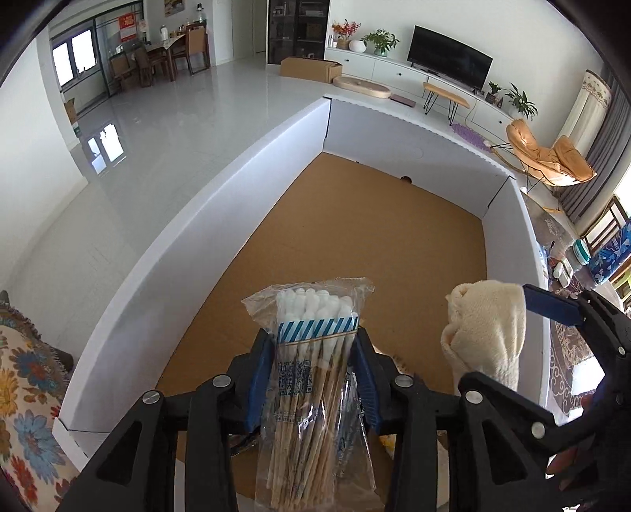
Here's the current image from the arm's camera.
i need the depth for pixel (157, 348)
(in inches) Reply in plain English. That's 6.0 in.
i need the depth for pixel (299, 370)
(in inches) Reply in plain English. That's 3.6 in.
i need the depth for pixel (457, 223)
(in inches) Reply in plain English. That's 11.7 in.
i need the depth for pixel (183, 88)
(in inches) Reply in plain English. That's 83.6 in.
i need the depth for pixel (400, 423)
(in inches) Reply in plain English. That's 2.4 in.
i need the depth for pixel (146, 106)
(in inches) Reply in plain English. That's 74.7 in.
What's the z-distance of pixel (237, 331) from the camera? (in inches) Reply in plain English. 7.9 in or so.
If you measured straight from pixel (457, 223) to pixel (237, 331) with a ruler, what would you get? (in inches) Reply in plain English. Approximately 12.4 in.
